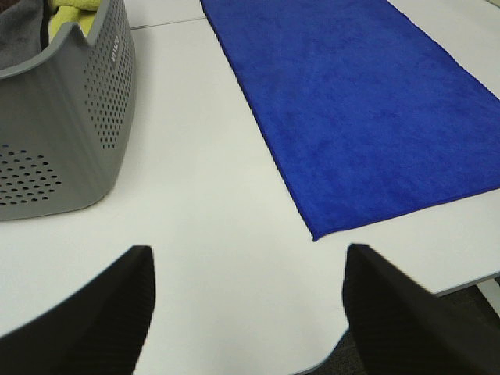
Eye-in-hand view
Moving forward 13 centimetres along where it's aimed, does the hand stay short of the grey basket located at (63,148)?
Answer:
Yes.
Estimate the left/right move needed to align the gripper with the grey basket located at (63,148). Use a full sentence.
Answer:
The lateral move that lines the hand up with the grey basket located at (63,148) is 17.1 centimetres left.
